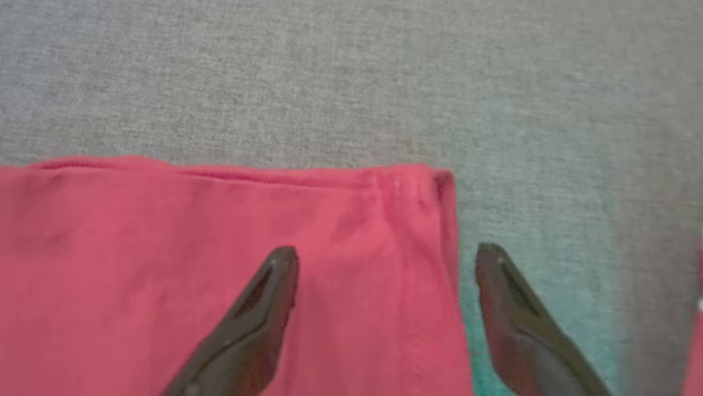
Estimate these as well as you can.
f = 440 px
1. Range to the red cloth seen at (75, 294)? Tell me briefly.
111 mm, roughly.
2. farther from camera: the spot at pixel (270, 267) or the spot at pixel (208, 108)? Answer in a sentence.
The spot at pixel (208, 108) is further.
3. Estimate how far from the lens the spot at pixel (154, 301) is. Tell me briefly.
109 mm from the camera.
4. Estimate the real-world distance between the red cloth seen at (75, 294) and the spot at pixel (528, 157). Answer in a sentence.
I get 126 mm.
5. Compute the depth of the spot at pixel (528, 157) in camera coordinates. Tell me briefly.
124 mm.
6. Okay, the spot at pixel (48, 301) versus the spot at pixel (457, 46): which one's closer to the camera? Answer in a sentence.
The spot at pixel (48, 301) is nearer the lens.
